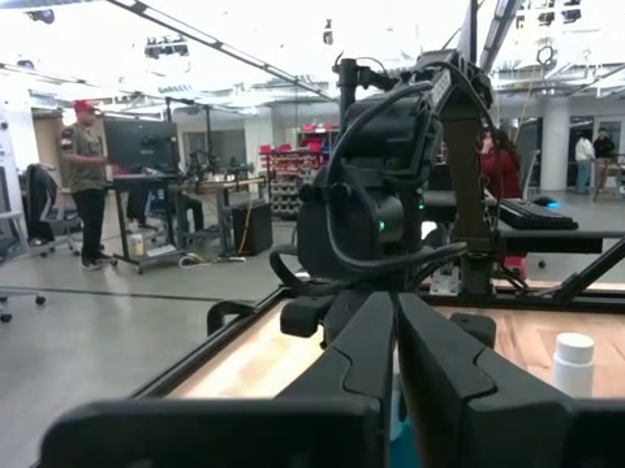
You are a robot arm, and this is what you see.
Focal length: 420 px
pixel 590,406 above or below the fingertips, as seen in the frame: below
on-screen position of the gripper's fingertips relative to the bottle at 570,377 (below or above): above
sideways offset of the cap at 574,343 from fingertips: 22 cm right
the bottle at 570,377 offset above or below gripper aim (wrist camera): 23 cm down
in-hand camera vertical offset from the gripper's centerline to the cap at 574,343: 20 cm down
